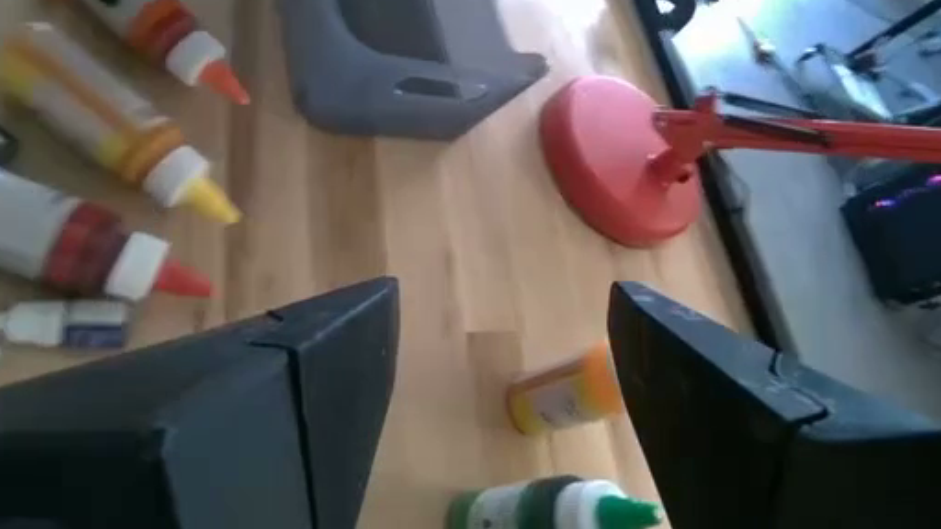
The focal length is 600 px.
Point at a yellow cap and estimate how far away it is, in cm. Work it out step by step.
Pixel: (206, 197)
Edge pixels: (190, 186), (239, 215)
Size in the image = sqrt((239 - 190)^2 + (215 - 186)^2) = 57 px
Real size: about 2.7 cm
Distance = focal length * real size / size in the image = 600 * 2.7 / 57 = 28.4 cm
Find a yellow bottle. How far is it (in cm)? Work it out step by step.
Pixel: (50, 78)
Edge pixels: (100, 162), (145, 99)
Size in the image = sqrt((145 - 100)^2 + (162 - 99)^2) = 77 px
Real size: about 3.4 cm
Distance = focal length * real size / size in the image = 600 * 3.4 / 77 = 26.5 cm
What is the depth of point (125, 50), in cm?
31.0
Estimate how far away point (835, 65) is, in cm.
301.2
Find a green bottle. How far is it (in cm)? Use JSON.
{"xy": [552, 504], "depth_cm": 22.9}
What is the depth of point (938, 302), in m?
2.677
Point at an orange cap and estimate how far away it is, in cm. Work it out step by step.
Pixel: (217, 78)
Edge pixels: (207, 64), (246, 103)
Size in the image = sqrt((246 - 207)^2 + (103 - 64)^2) = 55 px
Real size: about 2.8 cm
Distance = focal length * real size / size in the image = 600 * 2.8 / 55 = 30.5 cm
